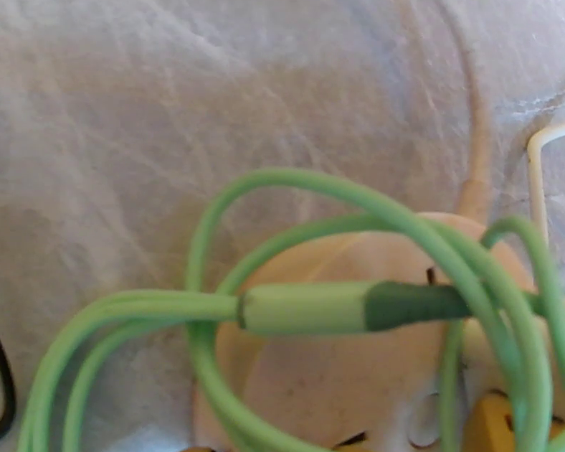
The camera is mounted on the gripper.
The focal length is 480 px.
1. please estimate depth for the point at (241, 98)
Approximately 4.6 in
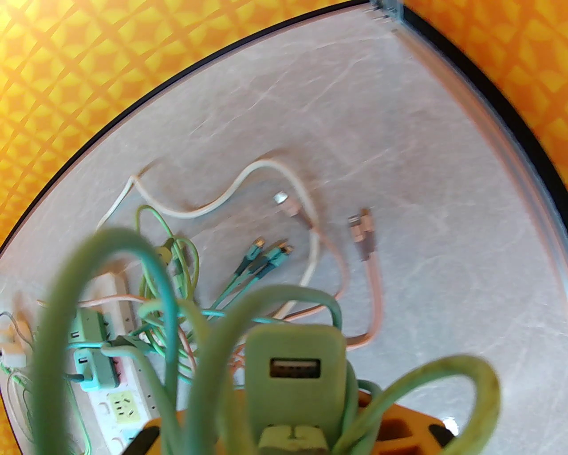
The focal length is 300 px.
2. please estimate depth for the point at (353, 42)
Approximately 12.0 in
